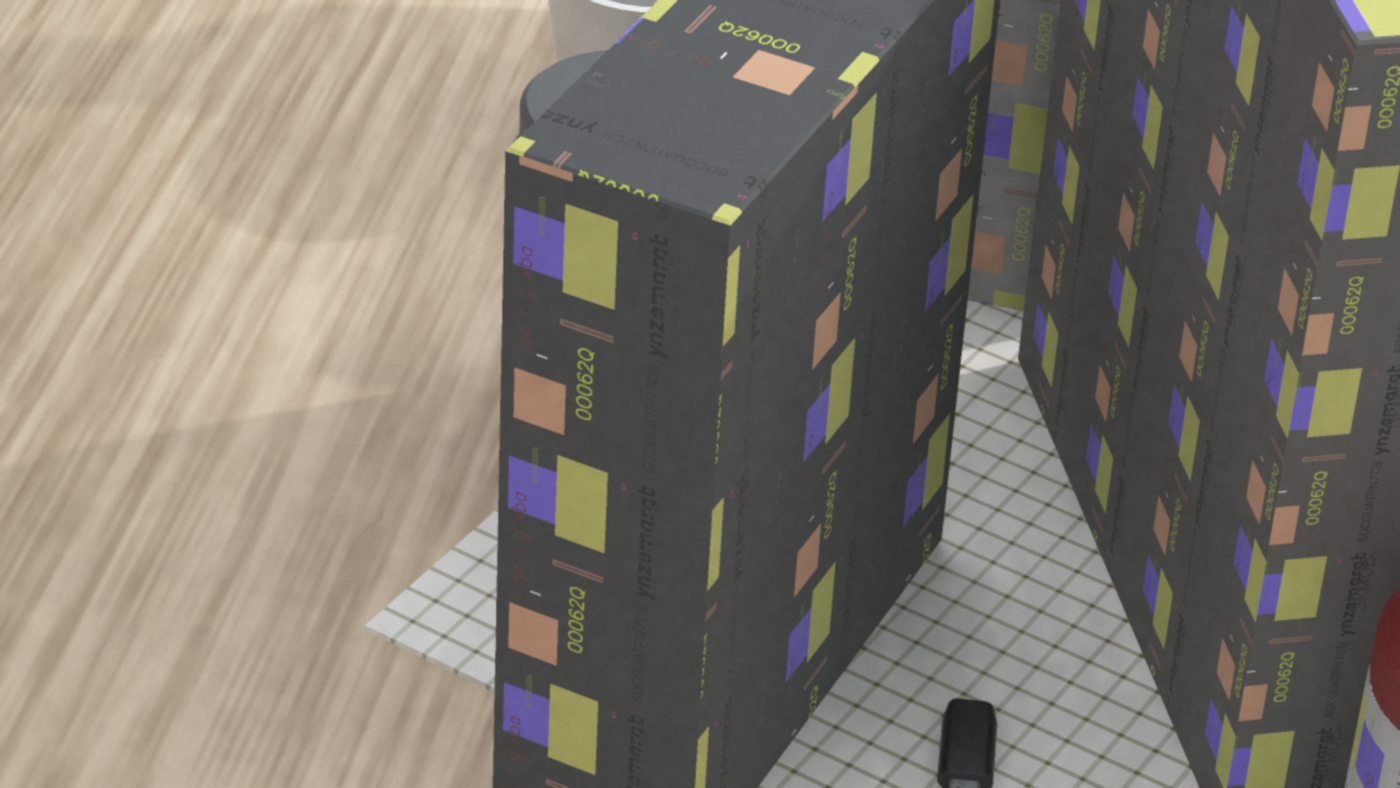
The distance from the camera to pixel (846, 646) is 1.10 metres.
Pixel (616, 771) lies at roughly 1.03 metres from the camera.
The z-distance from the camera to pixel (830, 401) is 1.02 metres.
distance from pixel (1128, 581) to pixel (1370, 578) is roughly 0.12 metres
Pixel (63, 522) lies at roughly 1.15 metres from the camera.
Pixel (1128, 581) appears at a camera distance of 1.13 metres.
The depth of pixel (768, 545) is 1.01 metres.
